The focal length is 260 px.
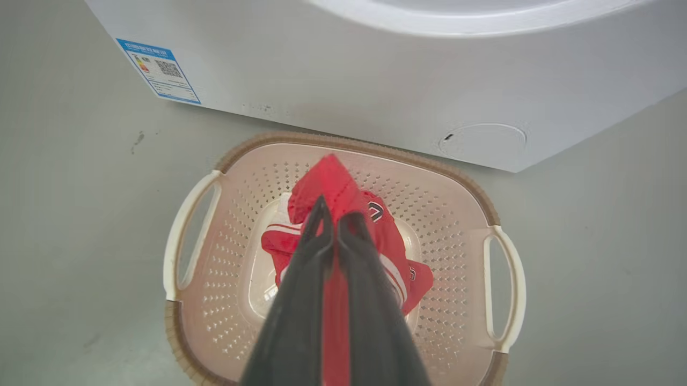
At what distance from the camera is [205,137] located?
1.397 ft

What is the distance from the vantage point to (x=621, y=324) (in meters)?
0.40

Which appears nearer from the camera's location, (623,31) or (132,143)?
(623,31)

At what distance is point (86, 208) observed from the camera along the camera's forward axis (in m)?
0.37

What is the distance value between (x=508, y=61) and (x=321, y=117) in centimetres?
23.7

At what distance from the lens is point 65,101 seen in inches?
16.48

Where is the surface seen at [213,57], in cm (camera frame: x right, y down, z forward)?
(-15.1, -15.1, 30.8)

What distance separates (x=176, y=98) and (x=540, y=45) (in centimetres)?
46.9

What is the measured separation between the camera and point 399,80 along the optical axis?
29.4cm

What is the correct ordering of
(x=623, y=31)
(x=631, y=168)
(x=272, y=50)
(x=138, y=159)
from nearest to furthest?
1. (x=623, y=31)
2. (x=272, y=50)
3. (x=138, y=159)
4. (x=631, y=168)

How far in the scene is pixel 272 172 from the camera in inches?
12.68

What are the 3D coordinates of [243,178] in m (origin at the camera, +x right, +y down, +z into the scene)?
(-0.109, -0.007, 0.293)

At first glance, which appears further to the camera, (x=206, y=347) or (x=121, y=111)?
(x=121, y=111)

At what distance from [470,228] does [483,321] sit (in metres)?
0.10

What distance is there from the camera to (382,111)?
13.88 inches

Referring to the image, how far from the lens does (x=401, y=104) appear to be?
33.2cm

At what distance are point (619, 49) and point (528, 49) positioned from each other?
0.08m

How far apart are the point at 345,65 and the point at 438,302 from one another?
0.31 metres

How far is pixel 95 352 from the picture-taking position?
1.035 ft

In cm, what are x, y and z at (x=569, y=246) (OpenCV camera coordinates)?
(39.4, 10.6, 44.3)

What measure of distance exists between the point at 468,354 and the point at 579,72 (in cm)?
29.5

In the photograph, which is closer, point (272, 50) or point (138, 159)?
point (272, 50)

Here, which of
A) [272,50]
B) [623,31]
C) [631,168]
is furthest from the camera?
[631,168]
